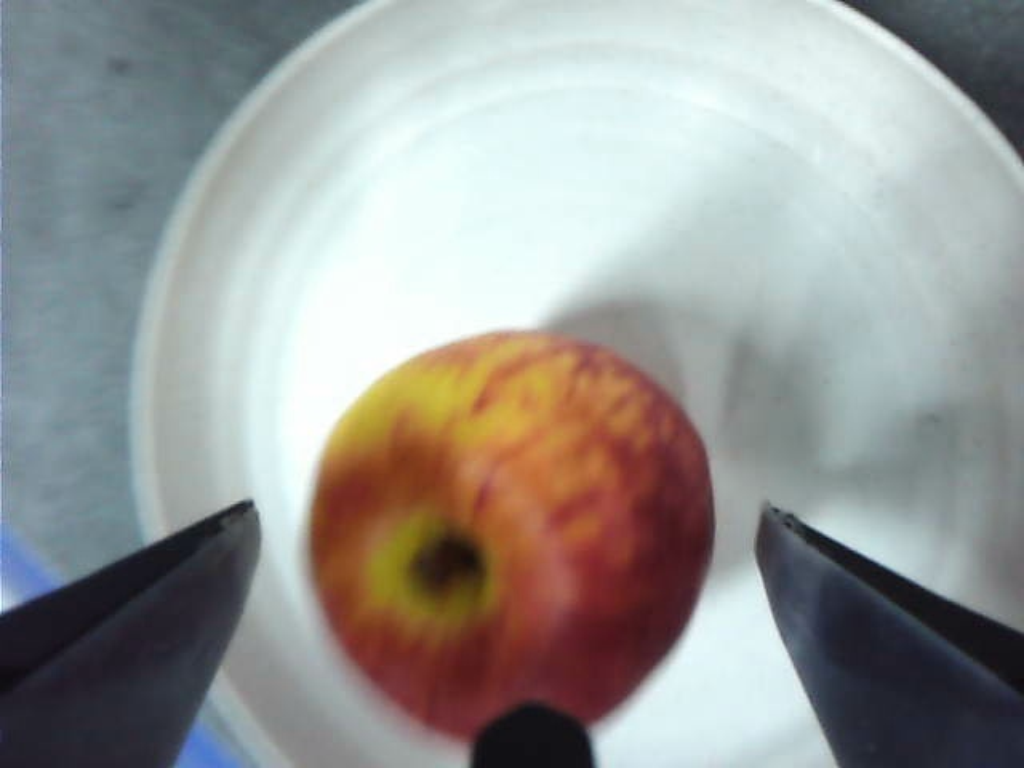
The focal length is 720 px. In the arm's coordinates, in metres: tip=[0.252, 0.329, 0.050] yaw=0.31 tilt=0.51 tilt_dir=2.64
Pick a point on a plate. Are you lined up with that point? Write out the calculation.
Plate: at (482, 192)
Where the gripper would land: (524, 520)
Offset right in the picture ≈ -0.023 m
Offset up in the picture ≈ 0.070 m
Picture right, in the arm's axes = (cos(yaw), sin(yaw)) = (cos(0.31), sin(0.31)) = (0.952, 0.305)
Picture up, in the arm's axes = (-sin(yaw), cos(yaw)) = (-0.305, 0.952)
Move = offset right × picture right + offset up × picture up = -0.023 × (0.952, 0.305) + 0.070 × (-0.305, 0.952) = (-0.043, 0.060) m
Target = tip + move = (0.252, 0.329) + (-0.043, 0.060) = (0.209, 0.389) m
Length of the move = √((-0.043)² + 0.060²) = 0.074 m
Lined up (within 0.02 m)? 0.074 ≥ 0.02, so no
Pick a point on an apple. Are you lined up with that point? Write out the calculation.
Apple: at (512, 530)
Where the gripper would land: (524, 520)
Offset right in the picture ≈ 0.008 m
Offset up in the picture ≈ 0.005 m
Picture right, in the arm's axes = (cos(yaw), sin(yaw)) = (cos(0.31), sin(0.31)) = (0.952, 0.305)
Picture up, in the arm's axes = (-sin(yaw), cos(yaw)) = (-0.305, 0.952)
Move = offset right × picture right + offset up × picture up = 0.008 × (0.952, 0.305) + 0.005 × (-0.305, 0.952) = (0.006, 0.007) m
Target = tip + move = (0.252, 0.329) + (0.006, 0.007) = (0.258, 0.336) m
Length of the move = √(0.006² + 0.007²) = 0.009 m
Lined up (within 0.02 m)? 0.009 < 0.02, so yes
